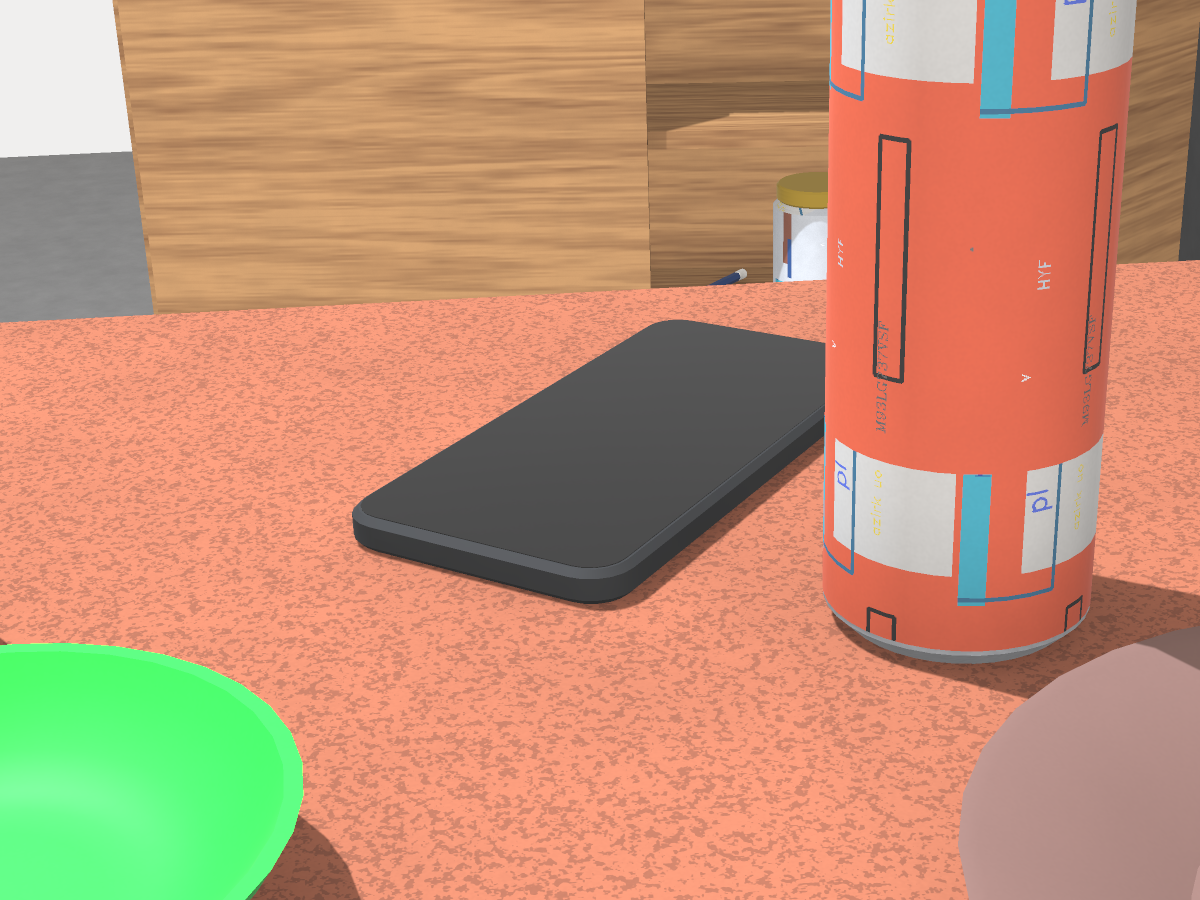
[INFO] distance from camera to the phone seen at (609, 463) (centimeters): 43.9
[INFO] depth reading for the surface at (984, 529) (centimeters): 35.0
[INFO] the surface at (1088, 678) depth estimate (centimeters): 32.7
[INFO] estimated depth of the surface at (853, 214) (centimeters): 34.1
[INFO] camera-to-surface at (674, 734) distance (centimeters): 34.6
[INFO] the surface at (201, 785) compared to the surface at (734, 357), nearer: surface at (201, 785)
[INFO] the surface at (615, 813) range from camera (centimeters): 32.4
